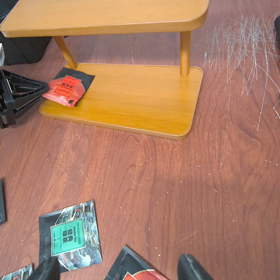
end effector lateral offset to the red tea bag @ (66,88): 10.8 cm to the left
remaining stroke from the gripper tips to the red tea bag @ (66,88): 33.6 cm
